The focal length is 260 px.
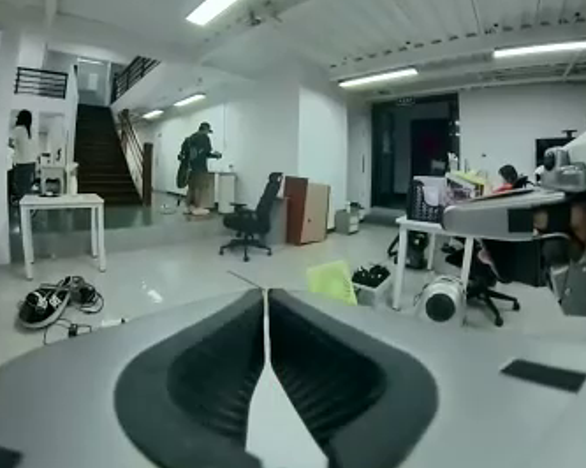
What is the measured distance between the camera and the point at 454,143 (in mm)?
4238

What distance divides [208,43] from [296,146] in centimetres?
186.6

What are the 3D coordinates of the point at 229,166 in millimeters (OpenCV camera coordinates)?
(-1089, -1146, 4375)

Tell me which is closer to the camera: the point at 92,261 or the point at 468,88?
the point at 92,261

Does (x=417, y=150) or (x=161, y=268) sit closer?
(x=161, y=268)

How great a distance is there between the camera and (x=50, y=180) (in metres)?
3.293

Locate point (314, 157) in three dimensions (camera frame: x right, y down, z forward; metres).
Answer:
(0.333, -1.135, 3.882)

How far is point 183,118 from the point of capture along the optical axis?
4.832 meters

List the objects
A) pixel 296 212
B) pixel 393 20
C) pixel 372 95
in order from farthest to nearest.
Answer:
1. pixel 372 95
2. pixel 296 212
3. pixel 393 20

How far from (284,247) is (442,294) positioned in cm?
232.1

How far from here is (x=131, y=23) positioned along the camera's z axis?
205.5 cm

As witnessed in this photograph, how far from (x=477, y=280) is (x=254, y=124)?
141.34 inches

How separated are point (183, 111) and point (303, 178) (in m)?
3.215

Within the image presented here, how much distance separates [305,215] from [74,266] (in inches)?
112.44

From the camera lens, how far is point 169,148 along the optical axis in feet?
17.010

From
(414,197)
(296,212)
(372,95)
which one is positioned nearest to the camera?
(414,197)

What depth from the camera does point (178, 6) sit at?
187.6cm

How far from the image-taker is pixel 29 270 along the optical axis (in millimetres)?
1806

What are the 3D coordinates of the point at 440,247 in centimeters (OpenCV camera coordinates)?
(199.3, 24.3, 349.7)

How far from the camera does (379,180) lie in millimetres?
5150

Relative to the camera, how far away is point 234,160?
169.46 inches

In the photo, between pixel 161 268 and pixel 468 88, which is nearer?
pixel 161 268

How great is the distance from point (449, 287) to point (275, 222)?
2.459m
